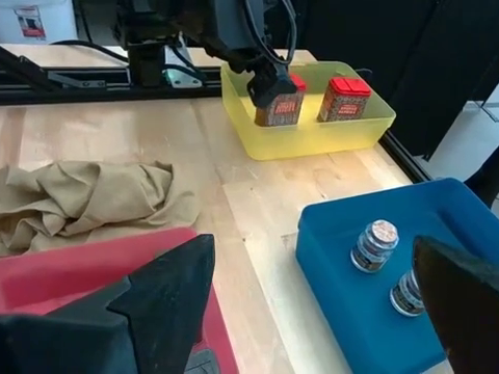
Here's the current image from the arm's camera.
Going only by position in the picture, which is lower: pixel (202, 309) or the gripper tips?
Pixel (202, 309) is lower in the picture.

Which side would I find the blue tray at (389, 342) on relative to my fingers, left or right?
Right!

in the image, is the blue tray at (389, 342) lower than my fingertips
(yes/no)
Yes.

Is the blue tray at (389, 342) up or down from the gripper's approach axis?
Move down.

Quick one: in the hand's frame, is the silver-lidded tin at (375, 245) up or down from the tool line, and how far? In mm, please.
You'd move 134 millimetres down.

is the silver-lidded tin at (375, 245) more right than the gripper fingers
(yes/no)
Yes

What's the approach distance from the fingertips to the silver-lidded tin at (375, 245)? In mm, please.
It's 230 millimetres.

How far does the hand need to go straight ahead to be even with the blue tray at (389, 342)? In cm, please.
17 centimetres along the approach axis.

